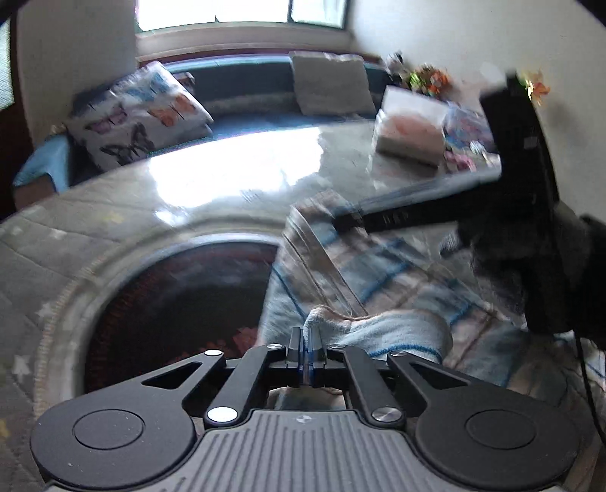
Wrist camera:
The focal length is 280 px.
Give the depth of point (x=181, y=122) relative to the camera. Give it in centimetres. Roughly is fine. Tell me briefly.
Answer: 110 centimeters.
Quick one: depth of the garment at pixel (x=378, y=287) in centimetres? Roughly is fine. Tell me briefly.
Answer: Depth: 22 centimeters.
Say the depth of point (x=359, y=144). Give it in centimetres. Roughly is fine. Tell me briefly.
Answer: About 44 centimeters.
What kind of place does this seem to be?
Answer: It looks like an indoor room with a glossy patterned table, a blue cushioned seat and a bright window behind it.
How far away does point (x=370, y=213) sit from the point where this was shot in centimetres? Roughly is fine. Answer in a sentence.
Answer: Point (x=370, y=213) sits about 18 centimeters away.
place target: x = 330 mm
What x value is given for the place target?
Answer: The place target's x value is 330 mm.
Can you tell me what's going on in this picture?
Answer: A black gripper reaches toward a crumpled, light-coloured striped cloth with blue lines on a shiny patterned table, while a second gripper device held by a gloved hand comes in from the right.
